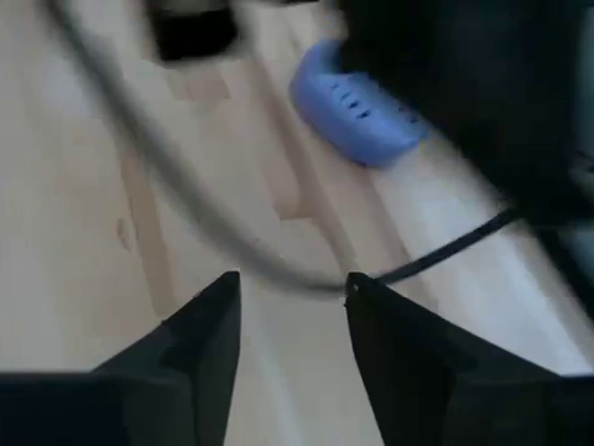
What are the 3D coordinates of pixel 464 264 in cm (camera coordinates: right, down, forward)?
(12.3, 3.1, 31.3)

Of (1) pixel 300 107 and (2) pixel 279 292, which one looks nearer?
(2) pixel 279 292

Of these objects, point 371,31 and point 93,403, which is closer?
point 93,403

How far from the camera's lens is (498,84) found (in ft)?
0.364

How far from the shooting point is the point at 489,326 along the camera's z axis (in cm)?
29.3

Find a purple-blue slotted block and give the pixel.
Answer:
(353,113)

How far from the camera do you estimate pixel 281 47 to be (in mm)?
342

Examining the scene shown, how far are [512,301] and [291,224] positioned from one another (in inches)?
7.22

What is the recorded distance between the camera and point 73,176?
207 millimetres

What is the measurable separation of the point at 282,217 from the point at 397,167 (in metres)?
0.124

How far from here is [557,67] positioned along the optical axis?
10.9 cm

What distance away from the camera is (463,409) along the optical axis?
0.197 ft

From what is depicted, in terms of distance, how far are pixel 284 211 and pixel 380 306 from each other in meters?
0.178

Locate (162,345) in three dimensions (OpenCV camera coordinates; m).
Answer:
(-0.022, 0.020, 0.064)

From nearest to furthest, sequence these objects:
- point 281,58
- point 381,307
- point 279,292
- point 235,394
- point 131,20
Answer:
point 381,307
point 235,394
point 279,292
point 131,20
point 281,58

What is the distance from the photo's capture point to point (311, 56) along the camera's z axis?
0.307 m

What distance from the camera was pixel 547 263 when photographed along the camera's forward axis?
36.0 centimetres

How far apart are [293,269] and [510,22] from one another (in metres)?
0.167

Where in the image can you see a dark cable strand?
(175,186)
